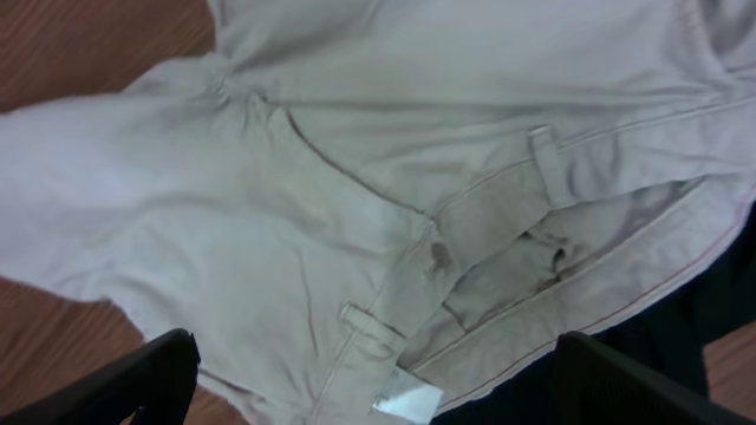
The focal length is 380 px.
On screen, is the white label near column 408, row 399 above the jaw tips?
no
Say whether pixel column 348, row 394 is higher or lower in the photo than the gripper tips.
lower
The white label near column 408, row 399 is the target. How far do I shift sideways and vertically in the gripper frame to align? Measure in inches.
right by 1.0 inches / down by 6.9 inches
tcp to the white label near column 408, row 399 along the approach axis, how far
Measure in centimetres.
13.0 centimetres
